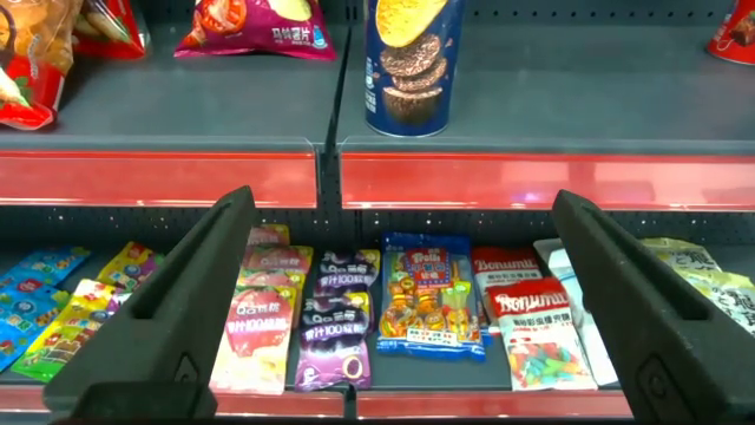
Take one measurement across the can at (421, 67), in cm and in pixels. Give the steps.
Physical span ~ 5.9 cm
Edge pixels: (366, 67), (454, 68)
Span in the image = sqrt((454 - 366)**2 + (68 - 67)**2) = 88 px
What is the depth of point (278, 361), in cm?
56.1
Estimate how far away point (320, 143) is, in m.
0.270
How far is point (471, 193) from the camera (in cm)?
26.6
